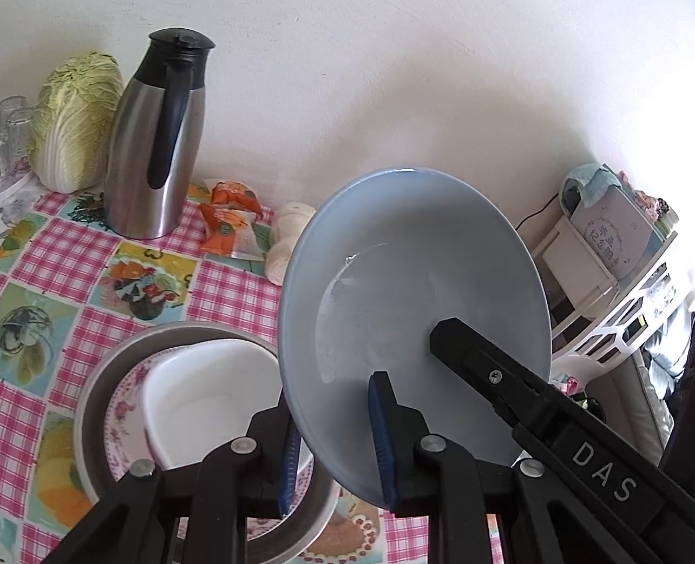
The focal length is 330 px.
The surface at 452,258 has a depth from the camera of 14.0 cm.
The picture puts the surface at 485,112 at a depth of 52.4 cm.
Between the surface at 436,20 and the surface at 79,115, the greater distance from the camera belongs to the surface at 436,20.
